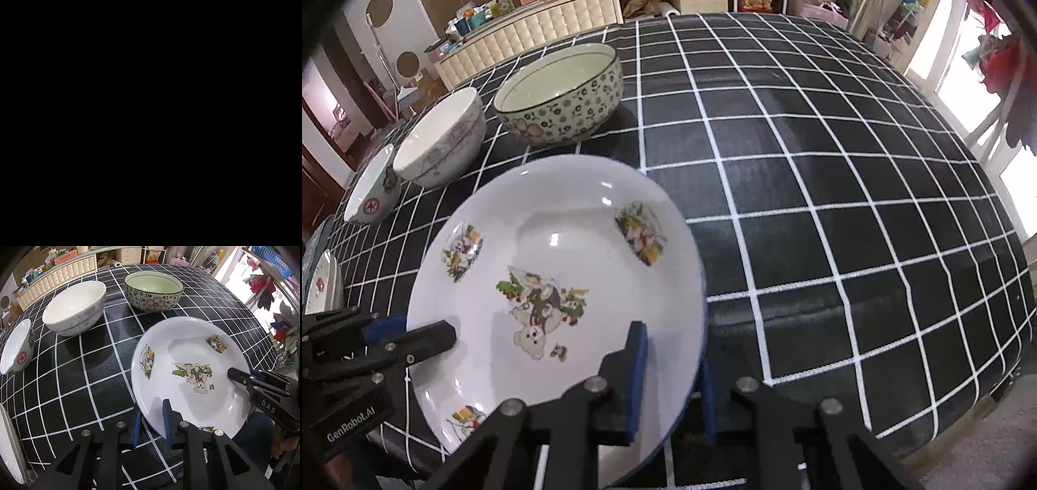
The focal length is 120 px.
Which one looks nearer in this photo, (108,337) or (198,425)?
(198,425)

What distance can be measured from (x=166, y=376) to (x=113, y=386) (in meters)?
0.067

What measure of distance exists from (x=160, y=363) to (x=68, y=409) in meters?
0.136

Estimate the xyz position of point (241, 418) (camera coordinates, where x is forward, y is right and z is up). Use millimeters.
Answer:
(108, 118, -61)

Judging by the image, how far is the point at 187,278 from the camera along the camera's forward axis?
11.30 inches

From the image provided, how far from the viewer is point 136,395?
0.101m

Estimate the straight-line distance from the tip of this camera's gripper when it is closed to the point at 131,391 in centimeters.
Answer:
2.8

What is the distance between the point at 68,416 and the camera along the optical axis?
11.2 cm

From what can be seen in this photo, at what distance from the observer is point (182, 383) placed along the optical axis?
141 millimetres

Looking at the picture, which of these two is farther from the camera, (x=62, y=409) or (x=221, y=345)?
(x=221, y=345)

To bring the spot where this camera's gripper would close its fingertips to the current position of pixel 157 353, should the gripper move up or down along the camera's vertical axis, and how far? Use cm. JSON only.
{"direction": "up", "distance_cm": 5.9}

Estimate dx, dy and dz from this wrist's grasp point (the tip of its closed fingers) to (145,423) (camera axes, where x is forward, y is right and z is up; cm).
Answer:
(-0.6, -0.6, -2.5)

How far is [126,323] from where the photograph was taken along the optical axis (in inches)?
6.79

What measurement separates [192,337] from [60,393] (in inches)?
8.19

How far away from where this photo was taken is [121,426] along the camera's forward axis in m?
0.073

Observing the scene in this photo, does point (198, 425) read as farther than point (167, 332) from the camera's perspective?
No

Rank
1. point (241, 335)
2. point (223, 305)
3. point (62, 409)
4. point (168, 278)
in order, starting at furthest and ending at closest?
point (223, 305) → point (241, 335) → point (168, 278) → point (62, 409)

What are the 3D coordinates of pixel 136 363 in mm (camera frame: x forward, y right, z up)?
(114, -15, 9)

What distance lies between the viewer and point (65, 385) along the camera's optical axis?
12.5cm

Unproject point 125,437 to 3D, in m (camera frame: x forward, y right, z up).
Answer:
(0.066, -0.017, -0.043)

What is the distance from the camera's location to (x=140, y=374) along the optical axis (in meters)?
0.115

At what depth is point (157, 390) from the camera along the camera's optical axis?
13.1 cm

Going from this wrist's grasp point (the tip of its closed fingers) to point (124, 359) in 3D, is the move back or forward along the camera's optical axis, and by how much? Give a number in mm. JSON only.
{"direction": "forward", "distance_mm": 20}

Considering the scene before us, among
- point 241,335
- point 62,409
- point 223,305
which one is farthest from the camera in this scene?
point 223,305

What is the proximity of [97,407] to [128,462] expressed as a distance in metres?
0.077

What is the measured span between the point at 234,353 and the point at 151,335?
13.4 centimetres

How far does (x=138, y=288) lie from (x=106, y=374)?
0.173 meters
